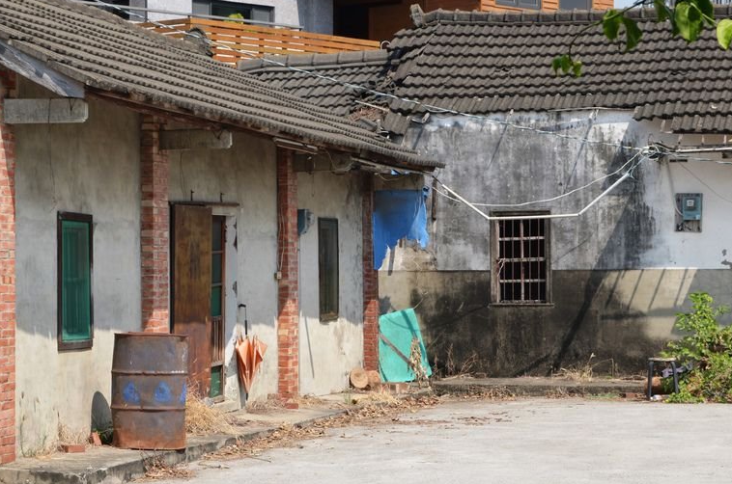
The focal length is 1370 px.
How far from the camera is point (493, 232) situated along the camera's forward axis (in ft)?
65.7

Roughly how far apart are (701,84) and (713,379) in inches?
180

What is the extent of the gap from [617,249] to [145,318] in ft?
27.9

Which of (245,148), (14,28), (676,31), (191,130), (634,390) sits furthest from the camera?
(634,390)

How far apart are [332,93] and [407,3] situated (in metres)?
16.9

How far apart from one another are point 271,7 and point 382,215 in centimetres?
1884

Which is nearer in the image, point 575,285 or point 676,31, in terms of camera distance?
point 676,31

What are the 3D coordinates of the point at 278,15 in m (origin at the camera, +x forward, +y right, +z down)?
(37.15, -2.37, -6.14)

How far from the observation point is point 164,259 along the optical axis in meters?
13.4

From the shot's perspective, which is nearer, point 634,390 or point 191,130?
point 191,130

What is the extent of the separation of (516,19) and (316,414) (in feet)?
29.8

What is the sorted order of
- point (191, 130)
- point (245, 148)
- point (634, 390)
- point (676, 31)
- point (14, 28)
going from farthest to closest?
point (634, 390) → point (245, 148) → point (191, 130) → point (14, 28) → point (676, 31)

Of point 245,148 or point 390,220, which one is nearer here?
point 245,148

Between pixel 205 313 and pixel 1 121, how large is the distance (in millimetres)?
4466

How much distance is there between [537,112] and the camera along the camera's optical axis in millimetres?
19880

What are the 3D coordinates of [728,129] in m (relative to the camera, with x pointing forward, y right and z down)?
(18.72, 4.93, -1.53)

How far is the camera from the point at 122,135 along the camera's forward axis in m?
12.8

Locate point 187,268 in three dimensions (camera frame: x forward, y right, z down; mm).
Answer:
(14211, -1847, 275)

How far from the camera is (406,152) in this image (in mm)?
18217

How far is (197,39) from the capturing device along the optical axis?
65.3ft

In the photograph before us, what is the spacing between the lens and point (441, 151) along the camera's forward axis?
66.4 ft

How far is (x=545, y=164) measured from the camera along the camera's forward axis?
1981 centimetres

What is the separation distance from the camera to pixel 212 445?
12541 millimetres
